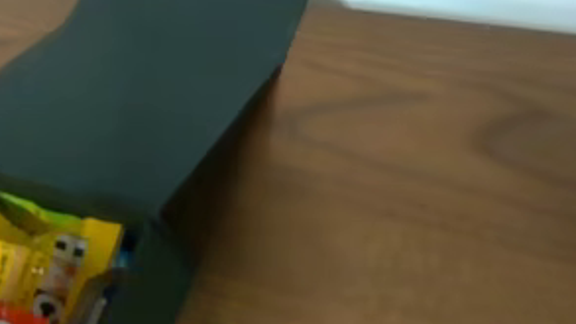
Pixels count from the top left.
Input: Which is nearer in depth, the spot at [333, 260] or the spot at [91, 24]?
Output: the spot at [333, 260]
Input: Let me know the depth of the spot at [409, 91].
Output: 17.6 in
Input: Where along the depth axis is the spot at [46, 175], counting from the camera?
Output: 14.6 in
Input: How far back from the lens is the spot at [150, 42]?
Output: 19.5 in
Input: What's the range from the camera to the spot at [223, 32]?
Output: 19.4 in
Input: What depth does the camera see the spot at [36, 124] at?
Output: 16.3 in
